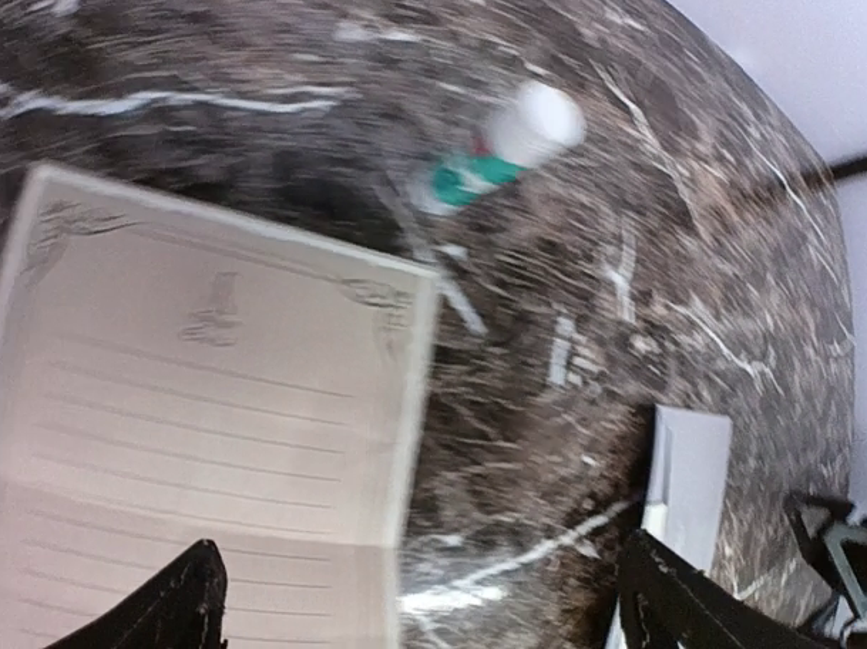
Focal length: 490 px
Query: How far ahead along the tool axis is the small glue stick at <543, 123> from the TCP?
Result: Still 10.3 cm.
Query: What translation, sideways and vertical only, points the jaws at the small glue stick at <543, 123>?
Result: Go 4.1 cm to the right and 8.2 cm up.
